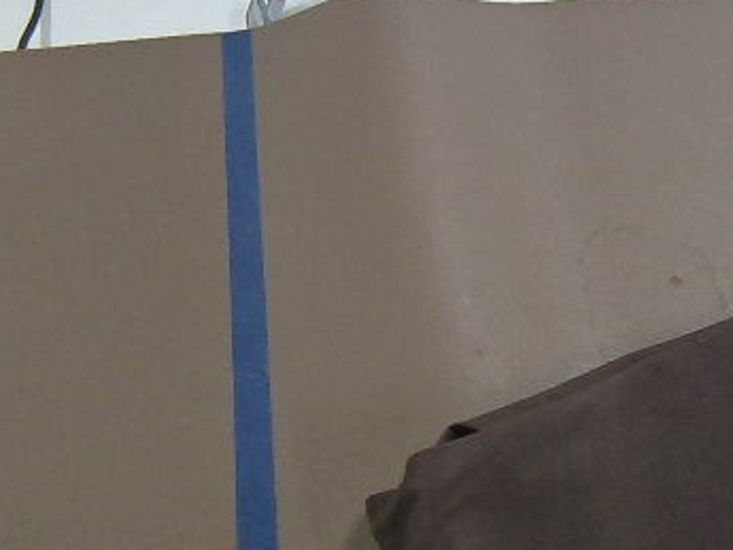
Where along the depth axis is the spot at pixel 636,62, counting from the camera? (Unit: centimeters)
32.5
Looking at this photo, is the spot at pixel 689,32 farther from the camera than the spot at pixel 438,270?
yes
The spot at pixel 491,105 from the spot at pixel 689,32, distance? (Unit: centimeters)
7.5
Tell me the distance between the camera and the spot at pixel 564,325. (Unit: centimeters)
27.2
Estimate depth: the spot at pixel 689,77. (Unit: centimeters)
32.1
distance from camera to the spot at pixel 491,105? (Unit: centimeters)
31.8
